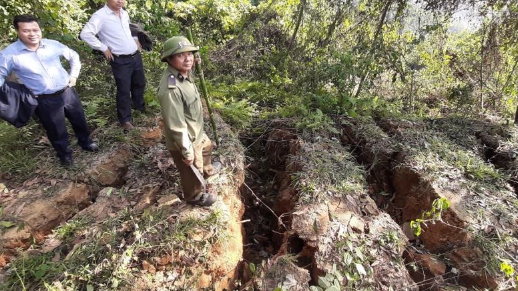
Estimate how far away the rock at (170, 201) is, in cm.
285.4
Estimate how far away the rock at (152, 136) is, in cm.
393.8
